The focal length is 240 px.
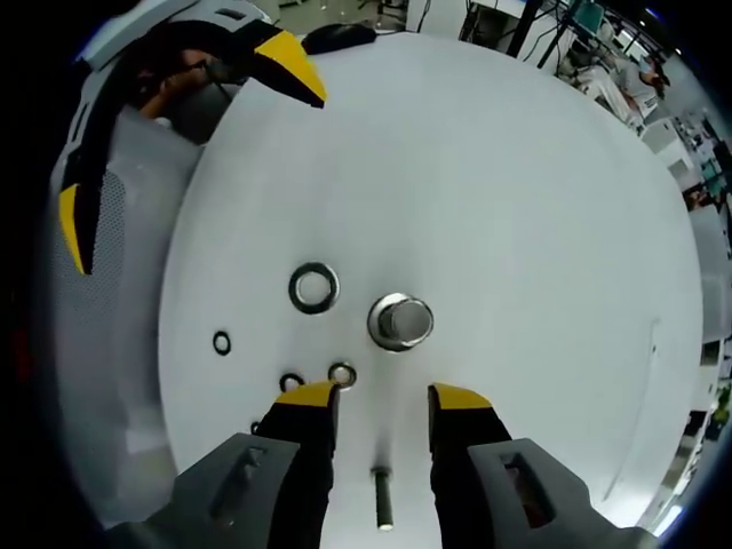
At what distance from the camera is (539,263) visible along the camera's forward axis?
16.5 cm

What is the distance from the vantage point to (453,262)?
165 mm

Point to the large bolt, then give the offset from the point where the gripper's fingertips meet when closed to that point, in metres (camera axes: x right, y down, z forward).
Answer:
(400, 321), offset (0.006, -0.045, -0.033)

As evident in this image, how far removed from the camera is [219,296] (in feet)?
0.53

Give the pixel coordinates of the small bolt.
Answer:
[383, 500]

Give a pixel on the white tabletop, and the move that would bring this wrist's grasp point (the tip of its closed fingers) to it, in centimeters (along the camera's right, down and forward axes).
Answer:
(493, 172), offset (10.0, -15.6, 5.4)

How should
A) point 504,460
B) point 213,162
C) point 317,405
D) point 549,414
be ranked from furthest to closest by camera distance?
point 213,162
point 549,414
point 317,405
point 504,460

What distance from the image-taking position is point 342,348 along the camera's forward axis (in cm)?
15.4

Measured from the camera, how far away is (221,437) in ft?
0.46

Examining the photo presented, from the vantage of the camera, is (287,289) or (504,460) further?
(287,289)

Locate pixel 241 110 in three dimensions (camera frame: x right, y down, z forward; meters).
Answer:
(-0.154, -0.197, 0.198)

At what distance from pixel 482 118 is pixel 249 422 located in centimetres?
34.8

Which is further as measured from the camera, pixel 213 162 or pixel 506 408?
pixel 213 162

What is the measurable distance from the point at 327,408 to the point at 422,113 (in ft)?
0.80

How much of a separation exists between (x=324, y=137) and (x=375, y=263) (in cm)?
12.5

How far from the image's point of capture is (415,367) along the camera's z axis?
15.2 cm

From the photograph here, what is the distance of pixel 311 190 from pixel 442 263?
0.369ft

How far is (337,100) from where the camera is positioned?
7.71 inches

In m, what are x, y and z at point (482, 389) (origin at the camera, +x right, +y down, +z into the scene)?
(0.076, 0.078, 0.148)

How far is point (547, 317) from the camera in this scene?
0.515 ft
